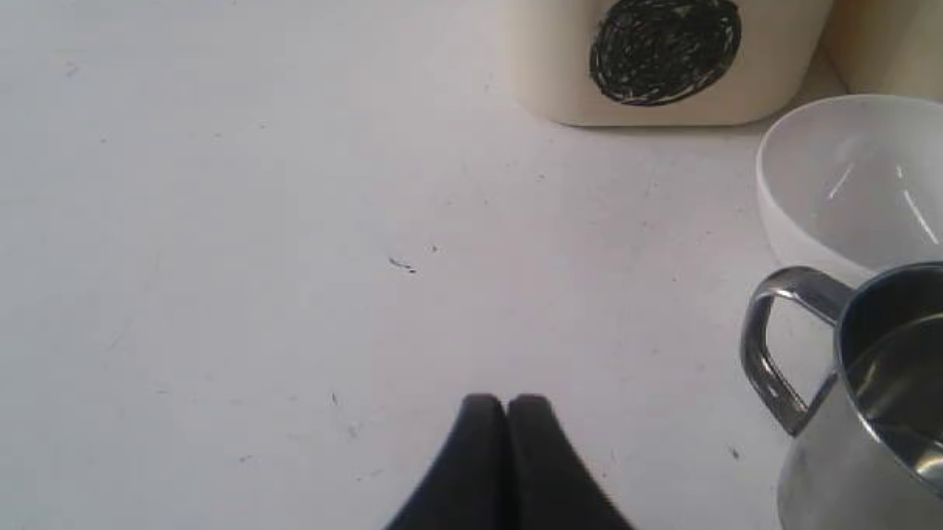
**Based on this photo, does the end effector appear left of the steel mug seen at column 886, row 495? Return a boolean.**
true

**Toward which side of the photo does the bowl seen at column 875, row 184 have to be moved to sit in line with the gripper?**
left

**From the camera's viewpoint, does the bowl seen at column 875, row 184 sit closer or farther than the steel mug seen at column 886, row 495?**
farther

**up or down in the image to move the gripper away from the steel mug seen at column 886, row 495?**
up

**in the photo, does the steel mug seen at column 886, row 495 have to go down or up to get to the bowl seen at column 875, row 184?**
up

